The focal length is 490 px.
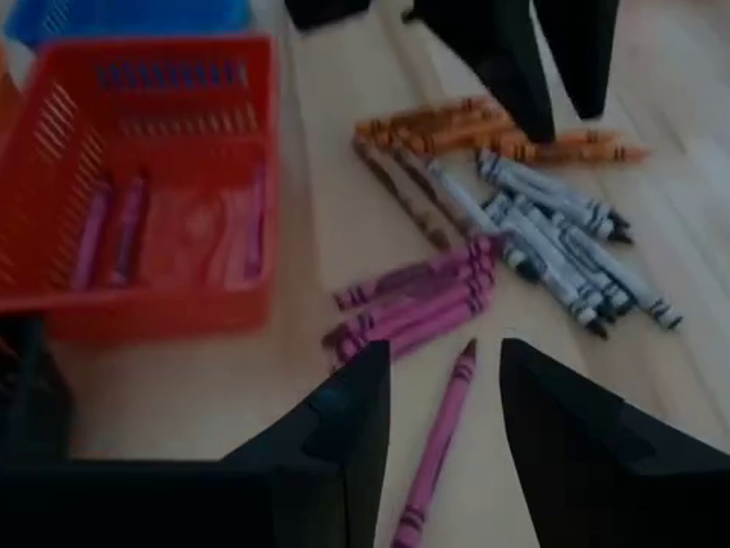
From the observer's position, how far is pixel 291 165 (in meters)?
0.28

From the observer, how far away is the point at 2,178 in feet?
0.67

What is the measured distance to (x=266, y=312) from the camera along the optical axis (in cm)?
21.1

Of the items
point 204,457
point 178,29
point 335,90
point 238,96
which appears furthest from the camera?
point 178,29

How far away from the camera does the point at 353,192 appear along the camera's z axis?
0.886 feet

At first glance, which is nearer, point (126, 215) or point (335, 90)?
point (126, 215)

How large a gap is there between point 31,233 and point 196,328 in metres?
0.08

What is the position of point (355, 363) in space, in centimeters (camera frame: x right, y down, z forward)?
(-0.2, 1.7, 9.3)

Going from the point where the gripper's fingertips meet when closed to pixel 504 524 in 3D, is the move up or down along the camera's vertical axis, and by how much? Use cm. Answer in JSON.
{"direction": "down", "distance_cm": 7.4}

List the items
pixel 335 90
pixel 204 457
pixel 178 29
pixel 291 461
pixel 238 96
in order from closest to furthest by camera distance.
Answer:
pixel 291 461 < pixel 204 457 < pixel 238 96 < pixel 335 90 < pixel 178 29

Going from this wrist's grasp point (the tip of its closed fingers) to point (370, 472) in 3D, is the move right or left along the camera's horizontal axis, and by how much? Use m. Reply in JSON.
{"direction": "left", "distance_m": 0.018}

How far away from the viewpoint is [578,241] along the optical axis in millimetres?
243

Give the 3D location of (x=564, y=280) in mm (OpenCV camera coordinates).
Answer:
(96, 3, 230)

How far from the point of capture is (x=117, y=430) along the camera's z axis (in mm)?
202

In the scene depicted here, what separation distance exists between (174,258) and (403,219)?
0.12 m

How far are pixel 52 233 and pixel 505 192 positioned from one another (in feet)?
0.73

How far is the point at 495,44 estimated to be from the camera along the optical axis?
18.7 centimetres

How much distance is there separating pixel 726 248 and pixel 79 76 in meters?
0.34

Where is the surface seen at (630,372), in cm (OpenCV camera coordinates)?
(11.8, 4.4, 21.1)

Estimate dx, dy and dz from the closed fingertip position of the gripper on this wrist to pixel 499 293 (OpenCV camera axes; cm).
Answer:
(4.6, -1.0, 12.6)

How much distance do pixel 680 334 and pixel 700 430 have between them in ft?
0.15

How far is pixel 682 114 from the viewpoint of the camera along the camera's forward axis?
30.5 centimetres

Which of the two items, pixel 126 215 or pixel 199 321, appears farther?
pixel 126 215

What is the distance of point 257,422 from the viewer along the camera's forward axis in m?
0.20

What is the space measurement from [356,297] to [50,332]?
0.407 feet

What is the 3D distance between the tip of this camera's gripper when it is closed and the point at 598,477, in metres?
0.05
